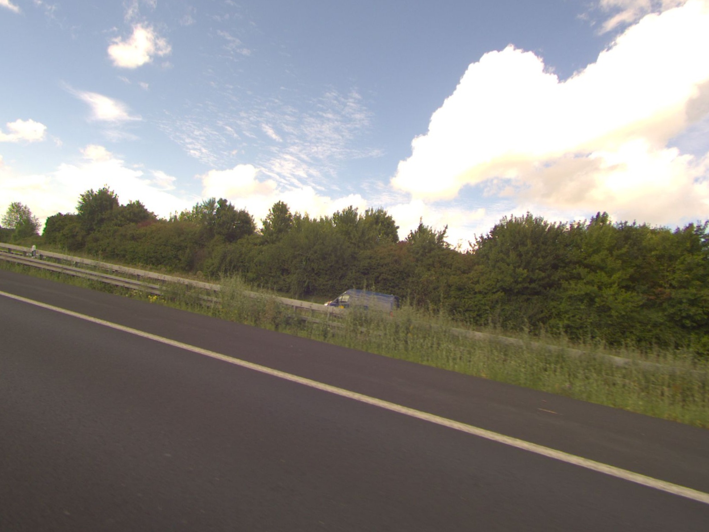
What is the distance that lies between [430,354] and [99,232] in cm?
6147

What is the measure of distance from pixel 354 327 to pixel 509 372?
14.0ft

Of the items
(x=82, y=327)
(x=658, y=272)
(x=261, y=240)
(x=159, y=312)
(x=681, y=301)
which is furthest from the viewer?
(x=261, y=240)

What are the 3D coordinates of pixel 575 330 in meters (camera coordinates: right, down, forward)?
(18.20, 5.09, 37.11)

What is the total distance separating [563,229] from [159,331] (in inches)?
1621

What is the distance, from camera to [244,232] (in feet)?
176

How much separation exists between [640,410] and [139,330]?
933cm

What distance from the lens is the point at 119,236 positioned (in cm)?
5562

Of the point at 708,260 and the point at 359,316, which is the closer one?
the point at 359,316

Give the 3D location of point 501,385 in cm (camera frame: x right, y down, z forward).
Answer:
(261, 205, 795)

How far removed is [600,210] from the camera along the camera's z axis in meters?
45.5

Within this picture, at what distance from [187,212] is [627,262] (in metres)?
56.9

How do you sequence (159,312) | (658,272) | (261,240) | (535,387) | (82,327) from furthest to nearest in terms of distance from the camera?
(261,240) > (658,272) > (159,312) > (535,387) > (82,327)

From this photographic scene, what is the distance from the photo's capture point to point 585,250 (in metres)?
39.1

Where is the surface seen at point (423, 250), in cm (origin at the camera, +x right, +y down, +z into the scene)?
(691, -148, 4486)

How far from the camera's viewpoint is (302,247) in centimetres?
4827

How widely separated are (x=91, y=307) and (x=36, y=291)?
10.7 ft

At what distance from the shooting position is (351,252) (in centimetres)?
4438

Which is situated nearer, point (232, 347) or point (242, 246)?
point (232, 347)

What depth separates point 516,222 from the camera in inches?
1618

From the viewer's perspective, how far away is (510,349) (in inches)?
408

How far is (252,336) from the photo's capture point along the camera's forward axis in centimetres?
961
